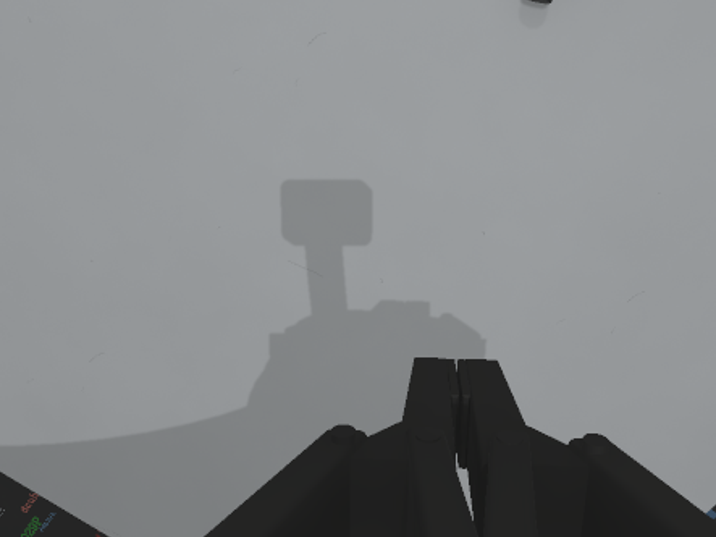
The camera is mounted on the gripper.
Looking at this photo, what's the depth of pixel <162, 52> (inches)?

Around 10 inches.

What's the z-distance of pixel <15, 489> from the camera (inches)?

Around 56 inches.

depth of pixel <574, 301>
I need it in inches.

I'd say 10 inches.

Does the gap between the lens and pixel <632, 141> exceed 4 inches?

Yes.

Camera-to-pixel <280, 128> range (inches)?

About 10 inches.

